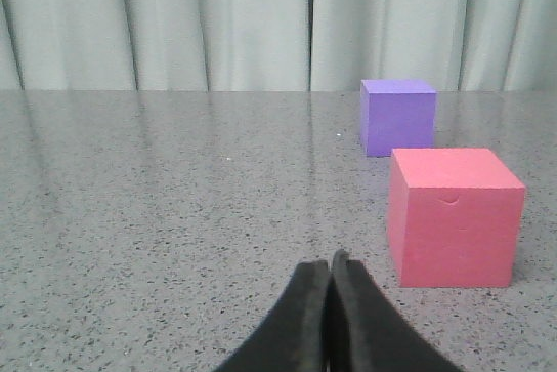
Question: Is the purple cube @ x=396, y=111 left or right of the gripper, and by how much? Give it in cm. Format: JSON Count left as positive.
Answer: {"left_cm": -6.6}

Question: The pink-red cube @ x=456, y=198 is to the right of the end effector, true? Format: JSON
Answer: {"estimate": true}

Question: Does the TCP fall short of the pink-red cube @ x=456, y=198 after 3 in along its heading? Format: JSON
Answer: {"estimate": true}

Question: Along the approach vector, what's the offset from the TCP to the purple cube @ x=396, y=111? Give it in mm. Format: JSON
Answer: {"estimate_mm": 343}

